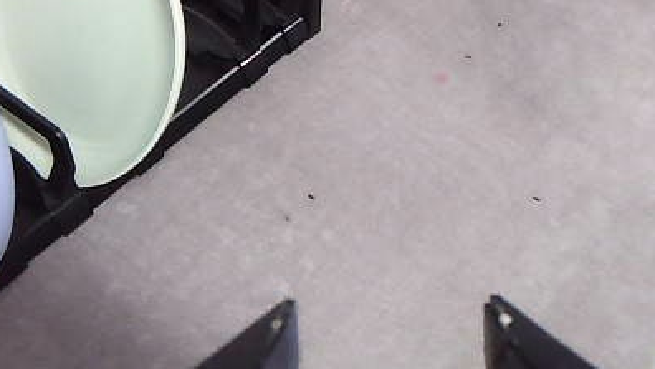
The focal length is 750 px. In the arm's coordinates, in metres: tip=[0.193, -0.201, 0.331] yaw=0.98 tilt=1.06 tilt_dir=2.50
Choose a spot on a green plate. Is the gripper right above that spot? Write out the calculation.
Green plate: at (65, 12)
Where the gripper would land: below the image
Offset right in the image ~ -0.194 m
Offset up in the image ~ 0.330 m
Image right, in the arm's axes = (cos(yaw), sin(yaw)) = (cos(0.98), sin(0.98)) = (0.557, 0.830)
Image up, in the arm's axes = (-sin(yaw), cos(yaw)) = (-0.830, 0.557)
Move = offset right * image right + offset up * image up = -0.194 * (0.557, 0.830) + 0.330 * (-0.830, 0.557) = (-0.382, 0.023) m
Goal = tip + move = (0.193, -0.201) + (-0.382, 0.023) = (-0.189, -0.178) m
Length of the move = sqrt((-0.382)**2 + 0.023**2) = 0.383 m
Lined up (within 0.02 m)? 0.383 >= 0.02, so no
